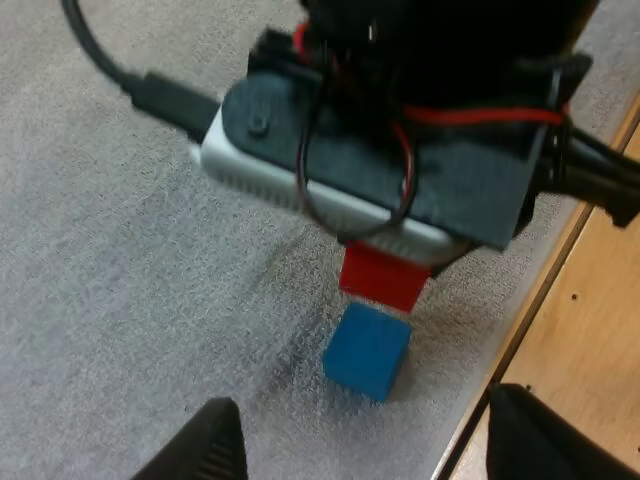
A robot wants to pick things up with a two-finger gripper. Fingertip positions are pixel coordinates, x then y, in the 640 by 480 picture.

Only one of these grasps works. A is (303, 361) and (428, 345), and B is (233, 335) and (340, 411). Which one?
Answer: A

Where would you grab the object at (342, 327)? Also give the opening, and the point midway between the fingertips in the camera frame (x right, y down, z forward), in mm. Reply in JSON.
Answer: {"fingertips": [[322, 337], [414, 380]], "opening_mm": 62, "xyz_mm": [22, 66, 373]}

